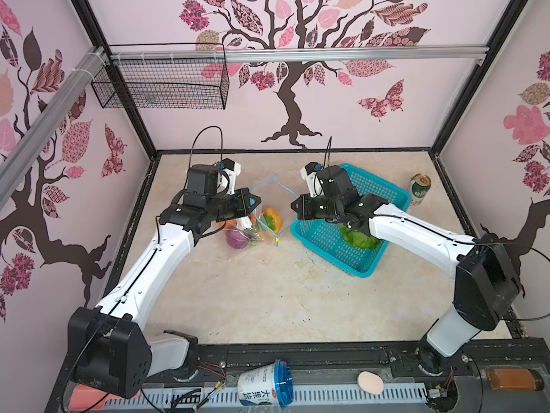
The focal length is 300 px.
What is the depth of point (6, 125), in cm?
61.8
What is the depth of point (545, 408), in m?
0.702
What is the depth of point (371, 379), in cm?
72.2
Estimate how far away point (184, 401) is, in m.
0.739
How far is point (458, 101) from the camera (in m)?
1.081
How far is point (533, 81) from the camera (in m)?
0.790
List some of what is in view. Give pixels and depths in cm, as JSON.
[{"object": "green drink can", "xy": [419, 184], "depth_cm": 98.6}, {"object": "white slotted cable duct", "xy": [160, 397], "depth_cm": 72.0}, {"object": "pink egg shaped toy", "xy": [370, 382], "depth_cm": 72.1}, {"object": "brown amber bottle", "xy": [530, 379], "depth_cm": 69.9}, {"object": "white blue yogurt cup", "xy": [272, 385], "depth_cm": 65.6}]
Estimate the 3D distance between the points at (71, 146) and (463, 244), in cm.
94.3
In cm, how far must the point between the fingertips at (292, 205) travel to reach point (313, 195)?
10.3
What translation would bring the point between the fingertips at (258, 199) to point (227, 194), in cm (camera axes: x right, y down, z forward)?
-6.3, -1.9, -10.8
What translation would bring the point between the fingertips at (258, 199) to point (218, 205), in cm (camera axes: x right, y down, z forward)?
-8.0, 0.4, -13.5
